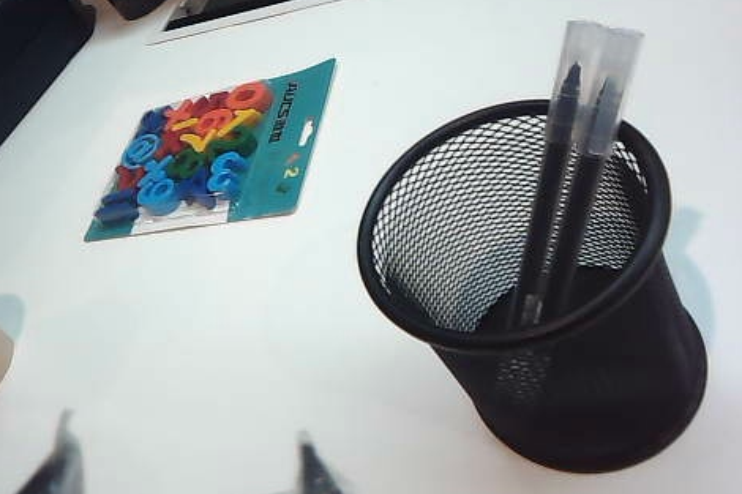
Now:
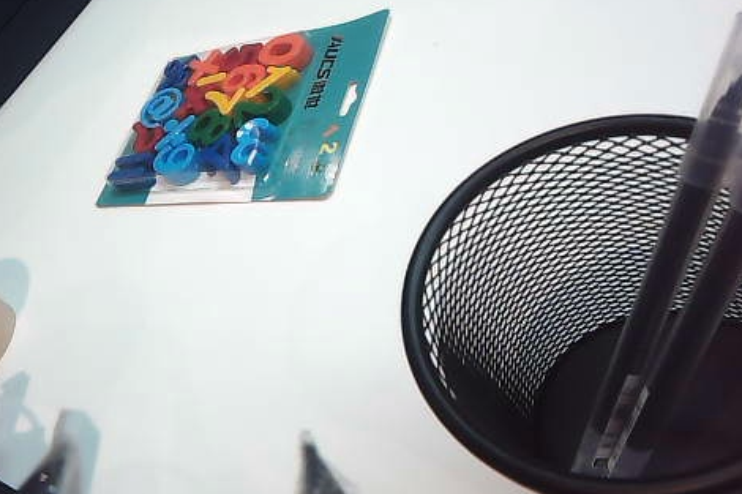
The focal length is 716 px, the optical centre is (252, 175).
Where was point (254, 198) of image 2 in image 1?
[229, 219]
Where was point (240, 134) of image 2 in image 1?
[214, 167]
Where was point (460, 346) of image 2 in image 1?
[403, 285]
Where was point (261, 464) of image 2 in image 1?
[249, 432]
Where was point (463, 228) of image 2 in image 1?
[399, 193]
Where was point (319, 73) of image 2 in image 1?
[279, 113]
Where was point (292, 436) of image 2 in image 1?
[275, 406]
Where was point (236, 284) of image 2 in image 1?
[217, 292]
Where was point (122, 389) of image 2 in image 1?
[120, 390]
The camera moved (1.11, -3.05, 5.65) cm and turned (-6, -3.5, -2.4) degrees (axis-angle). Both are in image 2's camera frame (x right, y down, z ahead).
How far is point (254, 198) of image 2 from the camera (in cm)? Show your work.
Same point in image 1: (229, 219)
Lens distortion: small
Without the rotation = (229, 219) rotated by (6, 3.5, 2.4) degrees = (273, 144)
Disparity in y = 144 - 198 = -54 px
Pixels from centre = 144 - 175 = -31 px
Depth = (focal length · move down - pixels from centre · move ahead) / disparity = (716 · (-3.05) - (-31) · 5.65) / (-54) = (-2183.8 - (-175.15)) / (-54) = -2008.65 / (-54) = 37.2 cm
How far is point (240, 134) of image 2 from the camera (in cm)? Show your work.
Same point in image 1: (214, 167)
Lens distortion: small
Without the rotation = (214, 167) rotated by (6, 3.5, 2.4) degrees = (260, 91)
Disparity in y = 91 - 134 = -43 px
Pixels from centre = 91 - 175 = -84 px
Depth = (focal length · move down - pixels from centre · move ahead) / disparity = (716 · (-3.05) - (-84) · 5.65) / (-43) = (-2183.8 - (-474.6)) / (-43) = -1709.2 / (-43) = 39.7 cm
